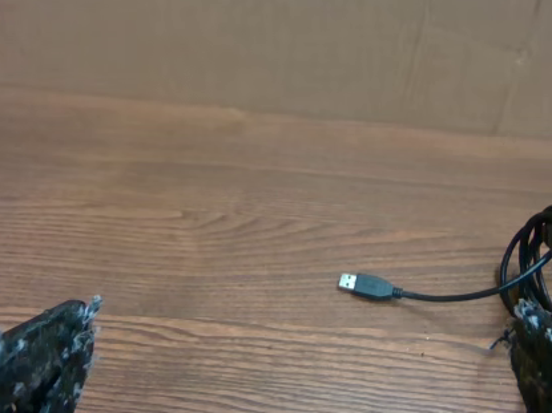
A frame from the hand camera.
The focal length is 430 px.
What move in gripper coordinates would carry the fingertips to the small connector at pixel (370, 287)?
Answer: 4.7 cm to the right / 14.9 cm down / 18.7 cm forward.
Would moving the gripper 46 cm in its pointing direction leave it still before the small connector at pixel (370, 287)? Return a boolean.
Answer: False
